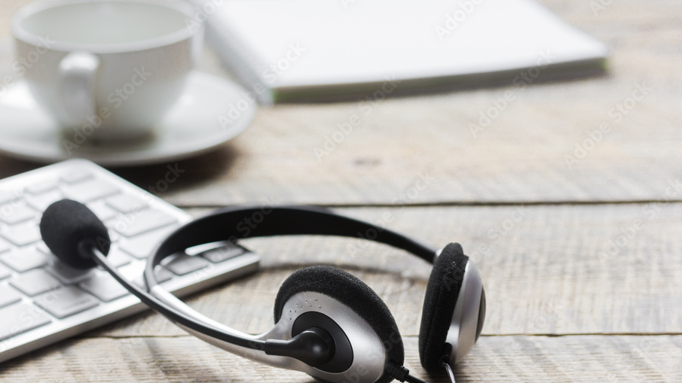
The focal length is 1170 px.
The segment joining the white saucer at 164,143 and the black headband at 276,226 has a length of 13.0 centimetres.
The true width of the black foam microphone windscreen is 2.5 centimetres.
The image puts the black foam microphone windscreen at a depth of 51.5 centimetres.
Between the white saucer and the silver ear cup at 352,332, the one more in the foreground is the silver ear cup.
